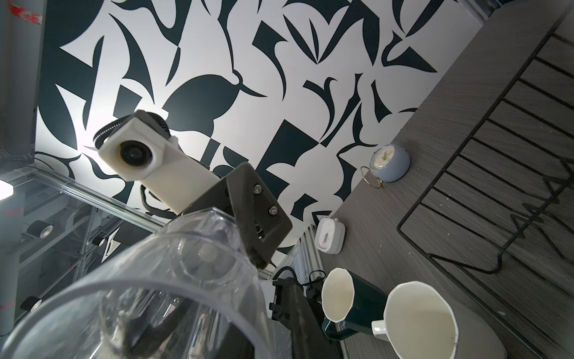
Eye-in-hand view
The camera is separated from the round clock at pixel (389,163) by 47.5 cm.
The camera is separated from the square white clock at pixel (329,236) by 57.9 cm.
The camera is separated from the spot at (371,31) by 53.3 cm.
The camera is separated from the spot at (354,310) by 31.7 cm.
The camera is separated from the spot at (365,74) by 57.4 cm.
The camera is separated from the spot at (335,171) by 69.6 cm.
